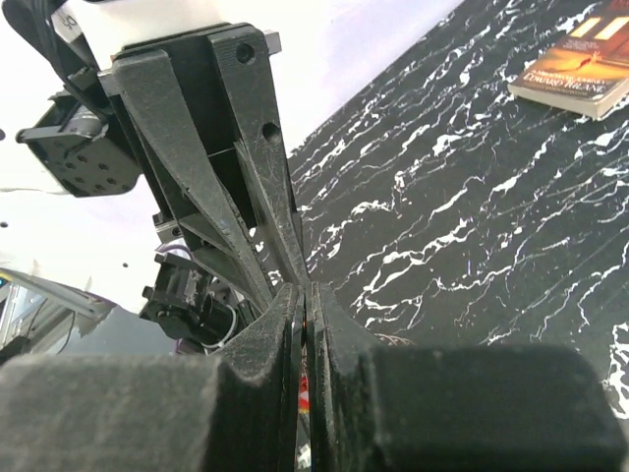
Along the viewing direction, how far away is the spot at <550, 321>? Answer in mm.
353
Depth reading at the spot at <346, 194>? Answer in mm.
593
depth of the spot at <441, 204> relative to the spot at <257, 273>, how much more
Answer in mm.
334
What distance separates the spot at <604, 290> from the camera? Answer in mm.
344
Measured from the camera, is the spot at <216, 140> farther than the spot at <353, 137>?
no
